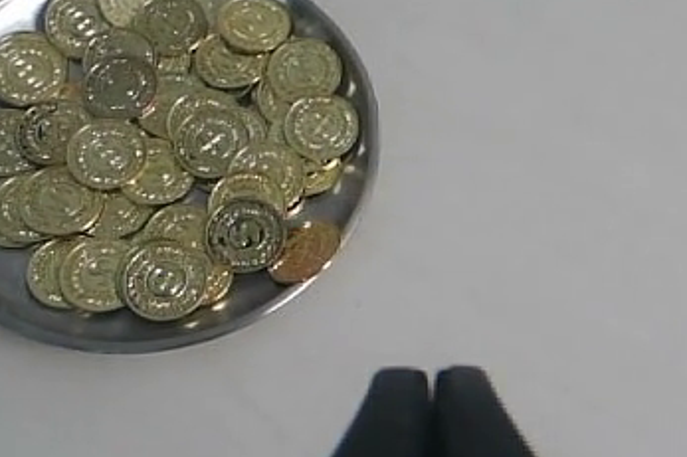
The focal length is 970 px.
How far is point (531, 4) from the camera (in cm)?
50.2
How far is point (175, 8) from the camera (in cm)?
46.6
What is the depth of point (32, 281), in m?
0.401
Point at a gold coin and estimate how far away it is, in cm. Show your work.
Position in the image: (254, 24)
Edge pixels: (216, 24), (290, 24)
Size in the image = 290 − 216 = 74 px
True size ≈ 3.4 cm
Depth = focal length × true size / size in the image = 970 × 3.4 / 74 = 44.6 cm
